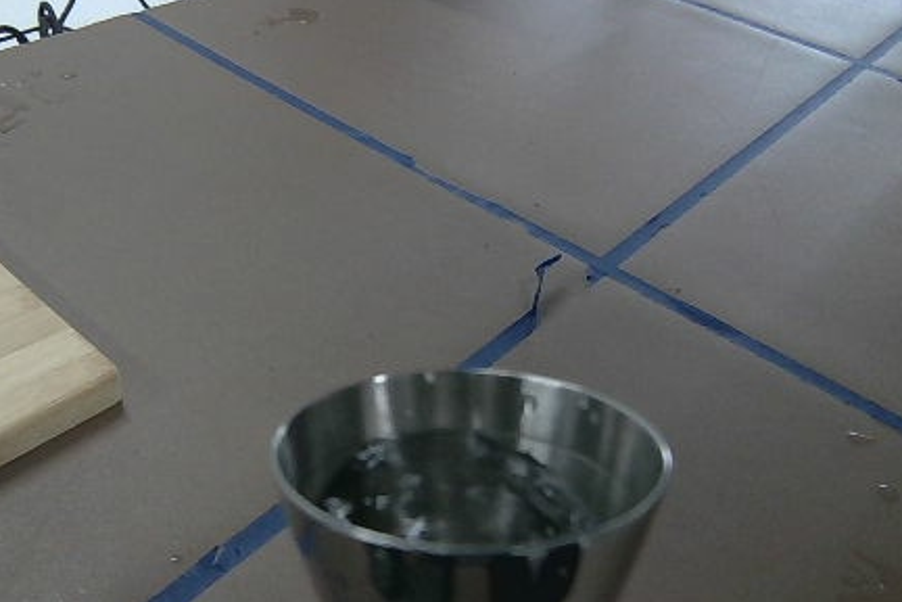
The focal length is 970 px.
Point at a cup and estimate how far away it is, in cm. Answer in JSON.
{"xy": [472, 508], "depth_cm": 13.3}
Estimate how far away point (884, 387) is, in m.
0.449
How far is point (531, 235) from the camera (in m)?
0.524
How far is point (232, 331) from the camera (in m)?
0.437
